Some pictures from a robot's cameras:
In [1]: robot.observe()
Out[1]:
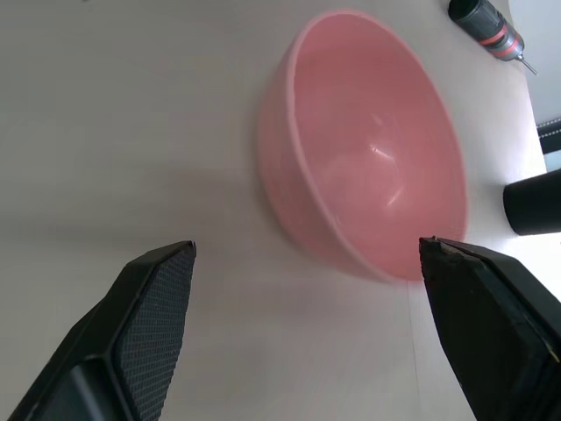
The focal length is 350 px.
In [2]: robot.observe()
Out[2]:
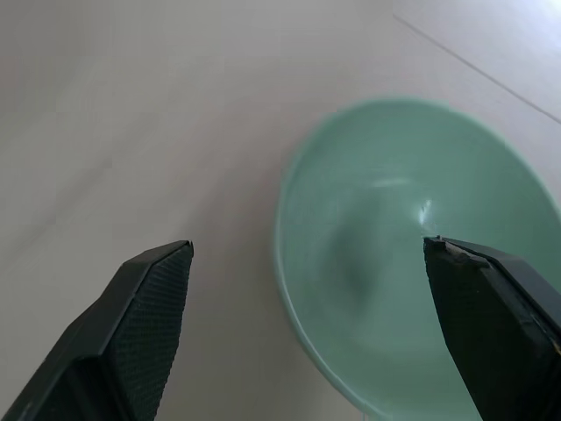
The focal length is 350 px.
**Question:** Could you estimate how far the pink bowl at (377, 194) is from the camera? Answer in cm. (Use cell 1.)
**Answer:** Approximately 22.2 centimetres

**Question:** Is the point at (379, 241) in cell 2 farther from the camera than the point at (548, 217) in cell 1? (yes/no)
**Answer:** No

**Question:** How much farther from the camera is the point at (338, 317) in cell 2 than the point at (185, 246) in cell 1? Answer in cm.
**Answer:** 5.2 centimetres

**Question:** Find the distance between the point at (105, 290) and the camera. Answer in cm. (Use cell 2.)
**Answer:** Approximately 6.8 centimetres

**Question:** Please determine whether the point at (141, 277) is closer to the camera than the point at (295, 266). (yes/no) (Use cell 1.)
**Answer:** Yes

